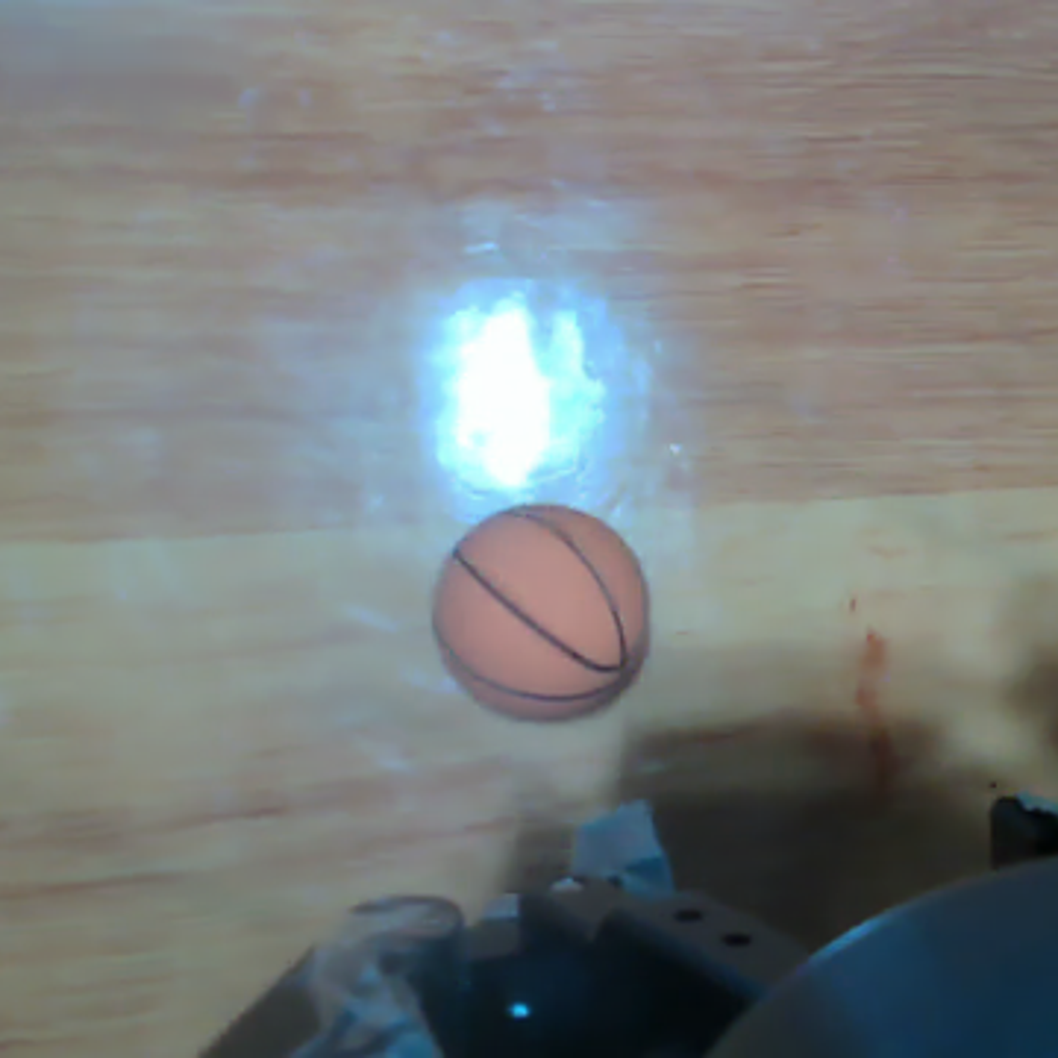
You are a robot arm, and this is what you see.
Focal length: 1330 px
> For my lab report, what is the width of the small orange basketball at (545, 601)? Give it in centimeters. Tell me briefly.
The physical width of the small orange basketball at (545, 601) comes out to 6.4 centimeters.
> How far is the small orange basketball at (545, 601) from me, looking through this camera? Give it in centimeters. Tell me briefly.
The depth of the small orange basketball at (545, 601) is 40.1 centimeters.
